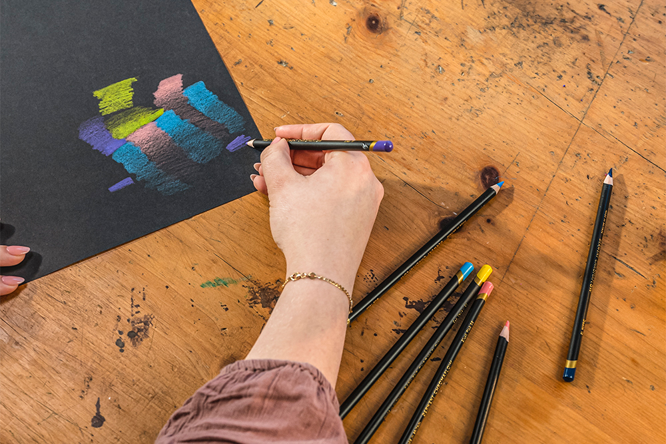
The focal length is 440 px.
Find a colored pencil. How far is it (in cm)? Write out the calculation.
Location: (588, 278)
Edges: (568, 380), (612, 168)
Apparent size = √((612 − 568)² + (380 − 168)²) = 217 px
Actual size ≈ 17.8 cm
Distance from the camera = focal length × actual size / apparent size = 440 × 17.8 / 217 = 36.1 cm
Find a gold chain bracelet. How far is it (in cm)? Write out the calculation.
Location: (321, 278)
Edges: (291, 275), (353, 302)
Apparent size = √((353 − 291)² + (302 − 275)²) = 68 px
Actual size ≈ 4.8 cm
Distance from the camera = focal length × actual size / apparent size = 440 × 4.8 / 68 = 31.1 cm
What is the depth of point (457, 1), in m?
0.436
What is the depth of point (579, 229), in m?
0.384
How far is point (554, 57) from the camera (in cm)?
42.2
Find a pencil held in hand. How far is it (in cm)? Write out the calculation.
Location: (328, 145)
Edges: (247, 144), (392, 146)
Apparent size = √((392 − 247)² + (146 − 144)²) = 145 px
Actual size ≈ 11.3 cm
Distance from the camera = focal length × actual size / apparent size = 440 × 11.3 / 145 = 34.3 cm
